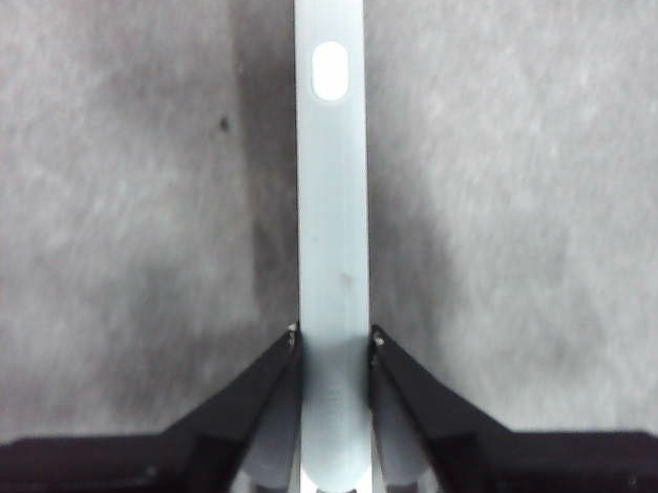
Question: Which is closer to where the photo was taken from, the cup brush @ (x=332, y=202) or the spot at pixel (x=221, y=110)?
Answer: The cup brush @ (x=332, y=202)

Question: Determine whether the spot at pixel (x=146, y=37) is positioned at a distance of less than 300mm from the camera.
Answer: Yes

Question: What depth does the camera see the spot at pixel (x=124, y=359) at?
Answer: 131mm

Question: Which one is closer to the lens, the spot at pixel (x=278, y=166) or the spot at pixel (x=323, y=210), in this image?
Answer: The spot at pixel (x=323, y=210)

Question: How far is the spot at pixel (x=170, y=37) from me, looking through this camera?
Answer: 144mm

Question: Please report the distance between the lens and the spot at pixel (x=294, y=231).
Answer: 140mm

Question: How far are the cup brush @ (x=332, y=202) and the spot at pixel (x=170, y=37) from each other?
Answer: 75mm

